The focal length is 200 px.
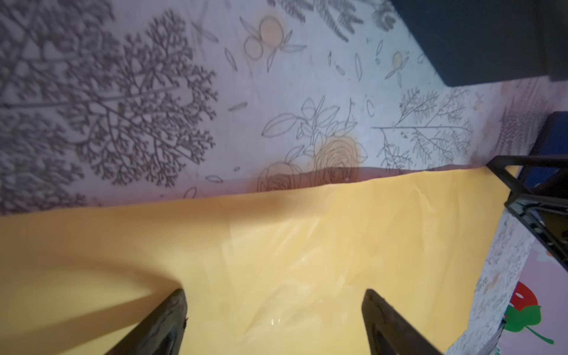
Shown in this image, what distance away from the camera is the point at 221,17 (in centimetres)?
7.3

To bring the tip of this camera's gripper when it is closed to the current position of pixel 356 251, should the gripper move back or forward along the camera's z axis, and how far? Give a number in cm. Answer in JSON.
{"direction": "forward", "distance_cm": 5.0}

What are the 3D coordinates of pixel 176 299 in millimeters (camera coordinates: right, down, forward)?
(-43, 46, 85)

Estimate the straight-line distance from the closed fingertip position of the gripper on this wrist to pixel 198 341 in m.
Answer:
0.048

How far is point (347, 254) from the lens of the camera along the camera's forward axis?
141 millimetres

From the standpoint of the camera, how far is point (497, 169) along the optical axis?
0.213 metres

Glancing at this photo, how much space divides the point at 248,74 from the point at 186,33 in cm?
2.4

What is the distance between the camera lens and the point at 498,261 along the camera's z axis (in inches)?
13.69

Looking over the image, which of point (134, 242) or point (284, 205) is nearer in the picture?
point (134, 242)

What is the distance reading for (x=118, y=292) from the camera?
0.261 ft

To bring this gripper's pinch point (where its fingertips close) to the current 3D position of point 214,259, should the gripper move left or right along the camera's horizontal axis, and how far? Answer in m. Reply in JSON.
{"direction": "left", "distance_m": 0.030}

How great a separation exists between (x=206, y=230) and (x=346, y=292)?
0.120 m

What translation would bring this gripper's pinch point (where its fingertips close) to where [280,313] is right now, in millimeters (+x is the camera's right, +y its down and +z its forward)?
(2, 25, 29)

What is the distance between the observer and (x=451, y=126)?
6.54 inches

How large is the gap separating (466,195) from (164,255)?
0.281 m

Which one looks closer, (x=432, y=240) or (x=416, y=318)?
(x=432, y=240)

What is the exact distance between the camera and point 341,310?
15.5cm

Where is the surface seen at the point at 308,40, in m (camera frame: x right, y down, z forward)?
(0.014, -0.061, 0.090)

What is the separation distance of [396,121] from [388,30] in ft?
0.162

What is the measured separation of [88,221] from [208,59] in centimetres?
6.9

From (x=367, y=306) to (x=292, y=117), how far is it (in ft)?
0.290

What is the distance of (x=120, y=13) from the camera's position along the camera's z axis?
6.1 cm

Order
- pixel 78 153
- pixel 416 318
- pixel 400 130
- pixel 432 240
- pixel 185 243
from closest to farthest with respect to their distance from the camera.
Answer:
pixel 78 153, pixel 185 243, pixel 400 130, pixel 432 240, pixel 416 318

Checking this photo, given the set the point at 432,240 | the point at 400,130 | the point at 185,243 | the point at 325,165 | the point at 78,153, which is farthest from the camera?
the point at 432,240

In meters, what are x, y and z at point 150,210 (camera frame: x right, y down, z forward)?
(-0.049, 0.009, 0.077)

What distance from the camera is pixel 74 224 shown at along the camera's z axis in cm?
6.8
